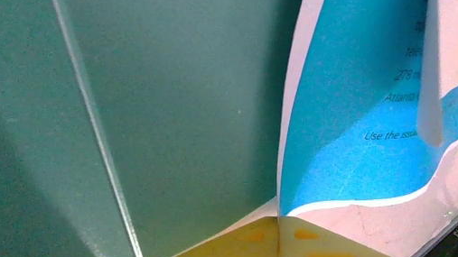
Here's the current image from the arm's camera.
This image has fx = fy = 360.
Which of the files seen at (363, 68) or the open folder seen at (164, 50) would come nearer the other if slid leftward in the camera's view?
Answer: The files
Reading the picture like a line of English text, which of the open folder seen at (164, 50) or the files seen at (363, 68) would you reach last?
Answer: The files
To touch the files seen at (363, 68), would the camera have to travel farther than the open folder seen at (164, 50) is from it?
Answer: Yes
